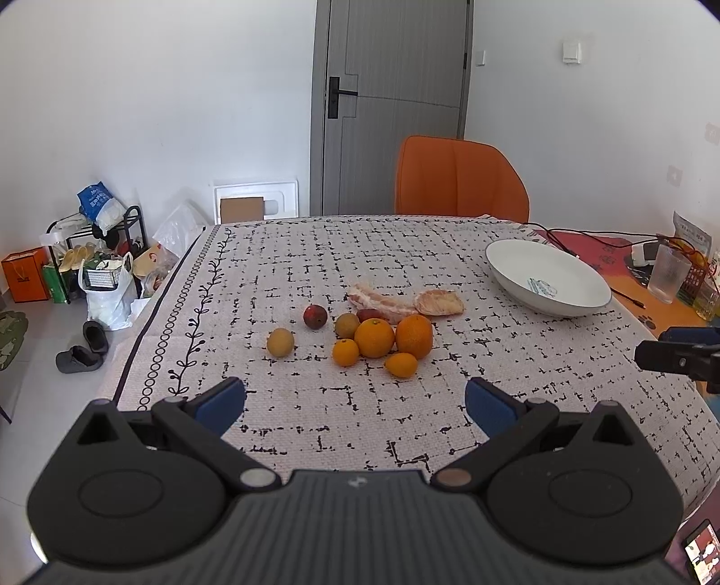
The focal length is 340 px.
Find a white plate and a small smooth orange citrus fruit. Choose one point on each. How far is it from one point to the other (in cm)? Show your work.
White plate: at (551, 281), depth ≈ 47.0 cm
Small smooth orange citrus fruit: at (373, 336), depth ≈ 31.0 cm
Offset across the image ≈ 30.1 cm
Depth offset = 47.0 - 31.0 = 16.0 cm
Total distance = √(offset across the image² + depth offset²) = √(30.1² + 16.0²) = 34.1 cm
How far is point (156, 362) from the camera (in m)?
0.287
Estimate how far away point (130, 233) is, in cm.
157.5
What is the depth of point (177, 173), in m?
1.575
